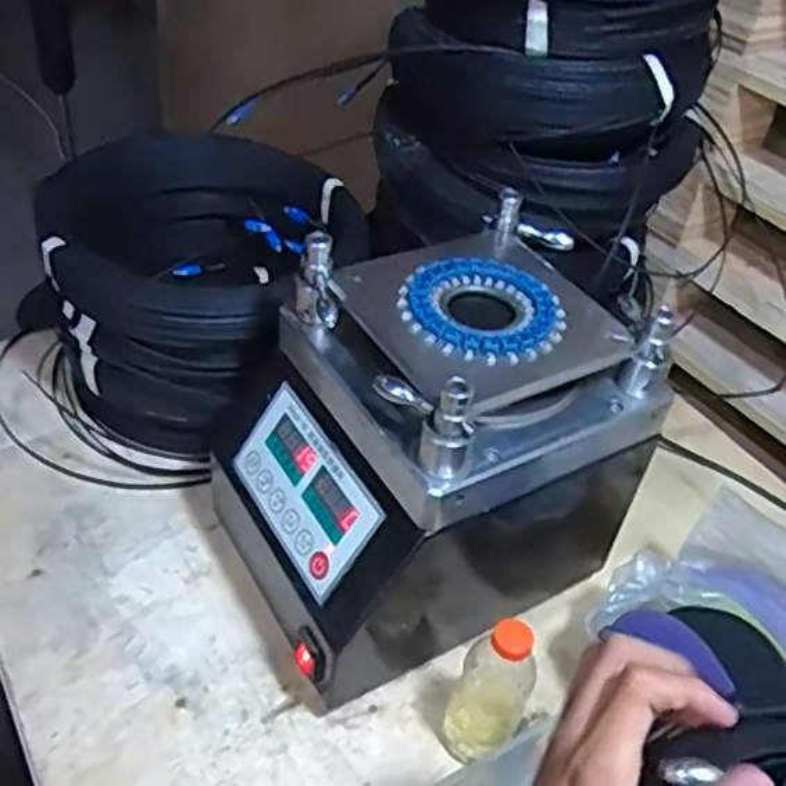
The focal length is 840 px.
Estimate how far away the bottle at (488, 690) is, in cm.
59.5
